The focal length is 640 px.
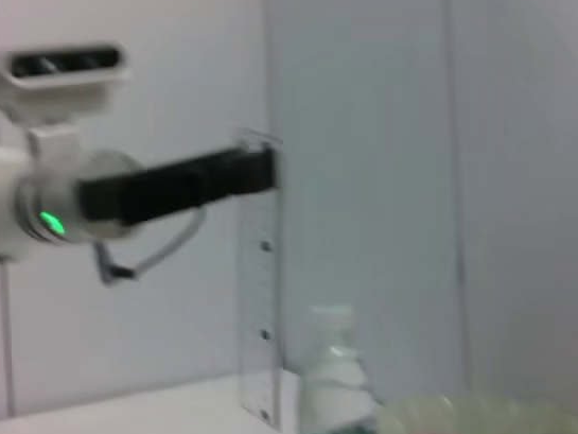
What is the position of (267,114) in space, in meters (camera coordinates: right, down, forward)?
(-0.034, -0.167, 1.039)

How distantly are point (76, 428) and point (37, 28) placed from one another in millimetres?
513

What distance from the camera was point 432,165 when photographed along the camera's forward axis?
73.5 centimetres

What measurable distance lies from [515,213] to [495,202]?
27mm

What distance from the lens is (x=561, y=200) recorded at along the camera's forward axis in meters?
0.595

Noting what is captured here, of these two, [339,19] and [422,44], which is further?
[339,19]

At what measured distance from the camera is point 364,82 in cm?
83.1

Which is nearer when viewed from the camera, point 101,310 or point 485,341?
point 485,341

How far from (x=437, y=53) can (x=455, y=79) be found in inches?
1.65

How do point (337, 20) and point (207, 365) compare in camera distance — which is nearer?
point (337, 20)

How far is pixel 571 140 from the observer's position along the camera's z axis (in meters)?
0.583

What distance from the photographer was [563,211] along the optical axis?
1.948ft

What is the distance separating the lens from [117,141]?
907 millimetres

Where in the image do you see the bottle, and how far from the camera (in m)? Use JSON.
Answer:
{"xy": [335, 396], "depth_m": 0.467}

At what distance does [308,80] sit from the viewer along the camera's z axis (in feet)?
3.093

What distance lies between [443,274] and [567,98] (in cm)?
23.8

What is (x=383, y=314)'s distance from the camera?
0.823 metres

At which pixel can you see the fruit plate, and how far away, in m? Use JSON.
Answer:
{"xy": [474, 420], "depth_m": 0.641}

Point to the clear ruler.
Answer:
[260, 320]

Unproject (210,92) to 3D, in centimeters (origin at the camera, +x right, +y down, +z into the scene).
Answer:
(-12.1, -19.1, 98.5)
